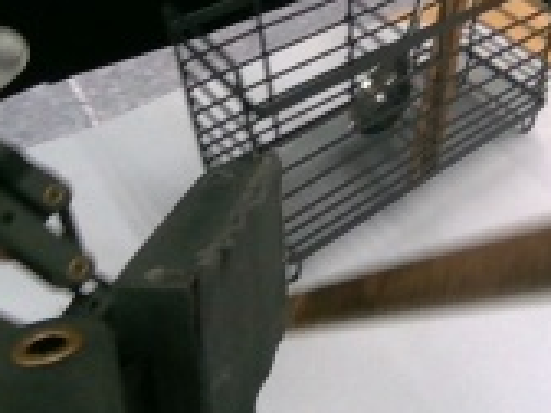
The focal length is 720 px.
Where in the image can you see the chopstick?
(467, 270)

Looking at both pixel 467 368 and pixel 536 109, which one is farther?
pixel 536 109

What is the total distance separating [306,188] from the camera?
0.435 m

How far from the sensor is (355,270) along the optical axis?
393 mm

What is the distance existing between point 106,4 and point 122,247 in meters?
0.941

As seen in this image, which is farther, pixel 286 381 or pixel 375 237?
pixel 375 237

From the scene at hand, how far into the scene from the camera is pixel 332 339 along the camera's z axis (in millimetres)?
367

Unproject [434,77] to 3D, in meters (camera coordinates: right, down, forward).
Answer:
(0.088, -0.072, 0.383)

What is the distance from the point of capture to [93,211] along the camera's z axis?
445 mm

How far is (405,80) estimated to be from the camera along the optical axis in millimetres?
407

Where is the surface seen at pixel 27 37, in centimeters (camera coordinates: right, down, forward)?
(-39.1, -27.7, 124.2)

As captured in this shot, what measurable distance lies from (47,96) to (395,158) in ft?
4.177

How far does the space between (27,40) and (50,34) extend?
3.6cm

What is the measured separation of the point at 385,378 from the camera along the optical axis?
349 millimetres

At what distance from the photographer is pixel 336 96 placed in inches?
19.51

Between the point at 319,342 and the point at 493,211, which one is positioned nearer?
the point at 319,342

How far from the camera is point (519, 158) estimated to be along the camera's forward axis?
43.7cm

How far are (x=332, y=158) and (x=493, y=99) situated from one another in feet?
0.380
